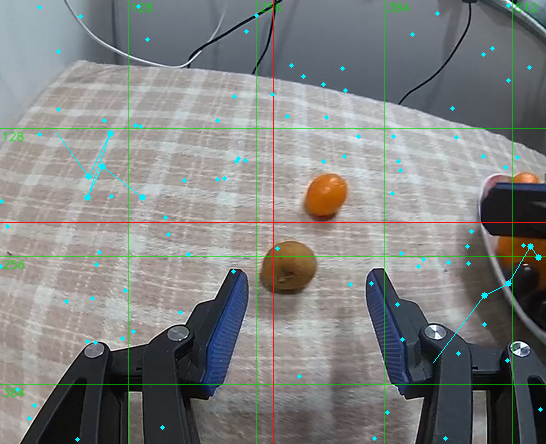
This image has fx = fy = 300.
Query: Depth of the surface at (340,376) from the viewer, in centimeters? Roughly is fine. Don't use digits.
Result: thirteen centimetres
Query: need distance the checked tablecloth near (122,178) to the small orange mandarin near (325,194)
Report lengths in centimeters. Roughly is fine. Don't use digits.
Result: thirteen centimetres
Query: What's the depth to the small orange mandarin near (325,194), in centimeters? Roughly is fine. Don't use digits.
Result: eighteen centimetres
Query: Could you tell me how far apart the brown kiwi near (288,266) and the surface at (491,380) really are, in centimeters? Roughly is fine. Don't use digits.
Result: ten centimetres
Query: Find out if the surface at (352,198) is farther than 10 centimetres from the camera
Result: yep
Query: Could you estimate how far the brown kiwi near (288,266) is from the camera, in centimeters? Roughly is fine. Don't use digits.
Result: fourteen centimetres
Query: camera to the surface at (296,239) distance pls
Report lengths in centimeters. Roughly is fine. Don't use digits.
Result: seventeen centimetres
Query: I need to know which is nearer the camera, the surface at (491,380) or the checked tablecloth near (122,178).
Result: the surface at (491,380)
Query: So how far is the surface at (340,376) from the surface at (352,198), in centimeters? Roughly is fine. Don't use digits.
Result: twelve centimetres
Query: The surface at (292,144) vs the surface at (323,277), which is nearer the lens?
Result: the surface at (323,277)
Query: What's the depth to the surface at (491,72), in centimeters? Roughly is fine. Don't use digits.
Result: thirty-eight centimetres
